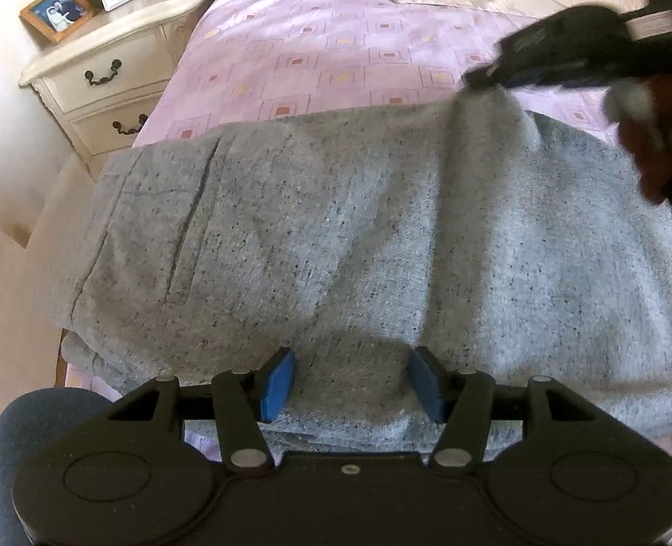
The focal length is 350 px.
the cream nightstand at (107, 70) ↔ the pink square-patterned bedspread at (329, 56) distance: 64.9 cm
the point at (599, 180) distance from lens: 18.0 cm
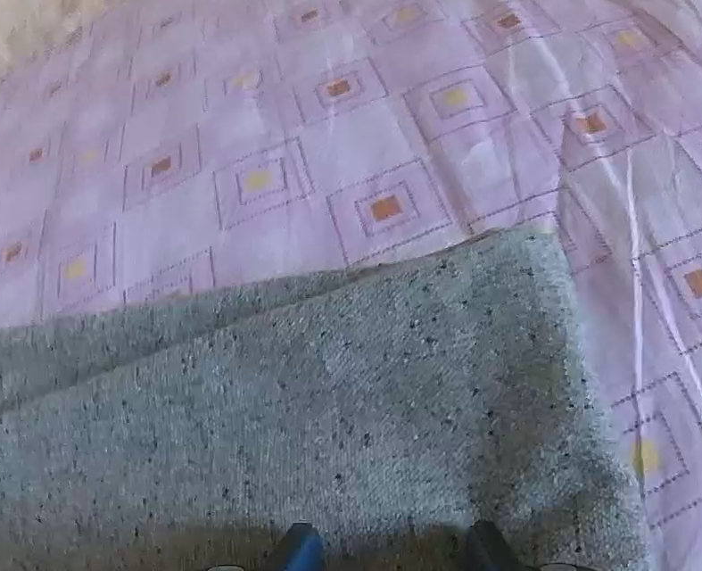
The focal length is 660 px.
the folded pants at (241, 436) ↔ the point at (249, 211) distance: 11.8 cm
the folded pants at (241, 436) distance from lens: 17.3 cm
